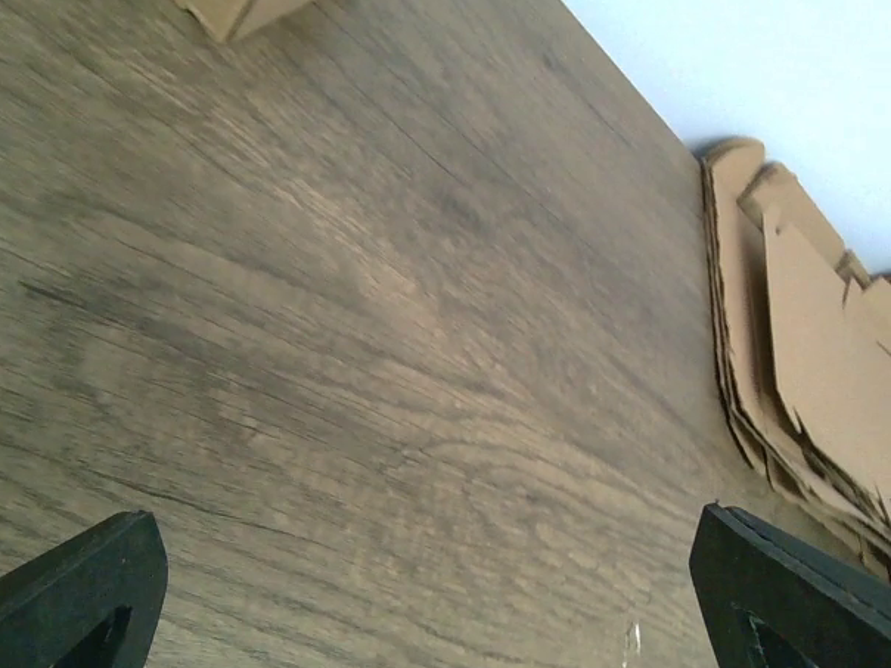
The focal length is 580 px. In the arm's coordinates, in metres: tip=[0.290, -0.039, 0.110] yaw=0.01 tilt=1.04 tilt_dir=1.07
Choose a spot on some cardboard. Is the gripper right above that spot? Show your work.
Cardboard: at (230, 3)
Where the gripper would land: (206, 565)
Gap right in the picture: about -0.028 m (measured parallel to the ground, though from here the point appears right of the landing spot)
Gap up in the picture: about 0.191 m
Picture right, in the arm's axes = (cos(yaw), sin(yaw)) = (cos(0.01), sin(0.01)) = (1.000, 0.010)
Picture up, in the arm's axes = (-sin(yaw), cos(yaw)) = (-0.010, 1.000)
Move = gap right * picture right + gap up * picture up = -0.028 * (1.000, 0.010) + 0.191 * (-0.010, 1.000) = (-0.030, 0.191) m
Target = tip + move = (0.290, -0.039) + (-0.030, 0.191) = (0.260, 0.152) m
Distance to move = sqrt((-0.030)^2 + 0.191^2) = 0.193 m
Lined up (within 0.02 m)? 0.193 >= 0.02, so no
